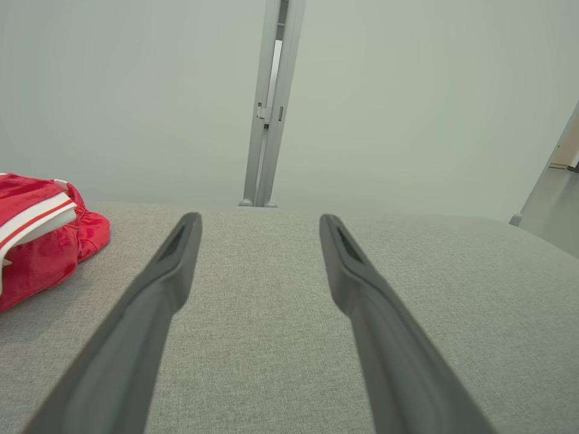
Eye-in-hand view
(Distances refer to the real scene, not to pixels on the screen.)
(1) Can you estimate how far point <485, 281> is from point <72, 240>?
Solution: 0.497 metres
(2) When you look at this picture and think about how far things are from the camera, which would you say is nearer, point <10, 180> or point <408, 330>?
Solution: point <408, 330>
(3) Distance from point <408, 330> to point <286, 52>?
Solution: 0.720 metres
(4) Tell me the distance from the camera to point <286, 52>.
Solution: 0.664 metres
